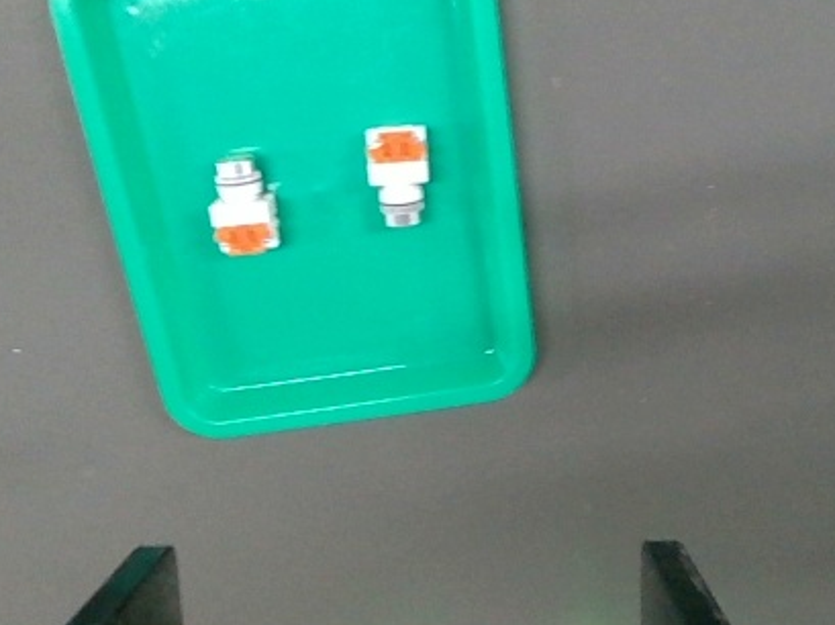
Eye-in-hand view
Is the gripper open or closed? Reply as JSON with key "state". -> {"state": "open"}
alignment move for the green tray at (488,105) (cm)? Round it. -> Lining up the fingers on the green tray at (488,105) means moving them 3 cm right and 15 cm up.
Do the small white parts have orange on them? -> Yes, both do.
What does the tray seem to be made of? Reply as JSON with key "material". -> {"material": "plastic"}
